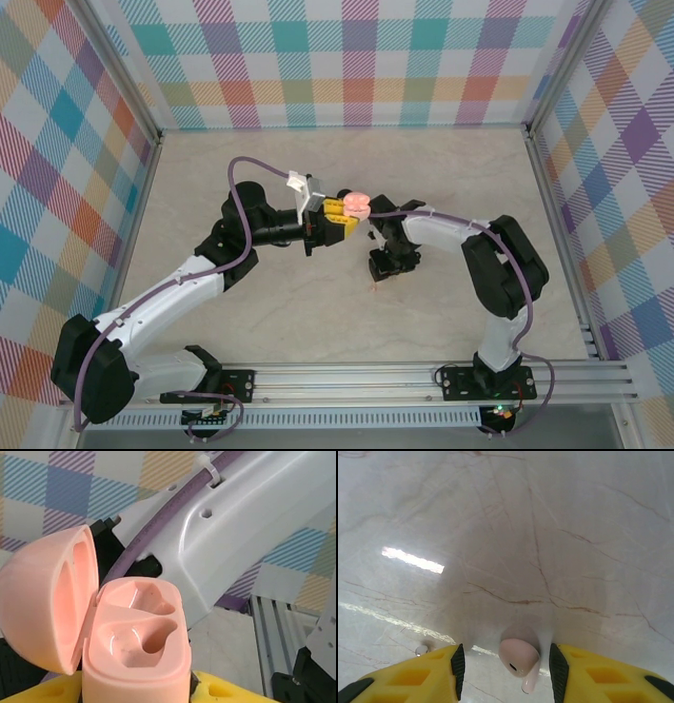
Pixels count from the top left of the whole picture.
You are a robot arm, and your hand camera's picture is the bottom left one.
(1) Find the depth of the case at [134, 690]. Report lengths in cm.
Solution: 6 centimetres.
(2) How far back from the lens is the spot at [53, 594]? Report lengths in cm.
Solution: 7 centimetres.
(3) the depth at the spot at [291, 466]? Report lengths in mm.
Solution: 191 millimetres.
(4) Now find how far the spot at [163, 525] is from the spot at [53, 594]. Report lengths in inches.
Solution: 5 inches.
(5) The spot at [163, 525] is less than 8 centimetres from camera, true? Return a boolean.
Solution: False
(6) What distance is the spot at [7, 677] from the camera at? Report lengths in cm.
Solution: 20 centimetres.
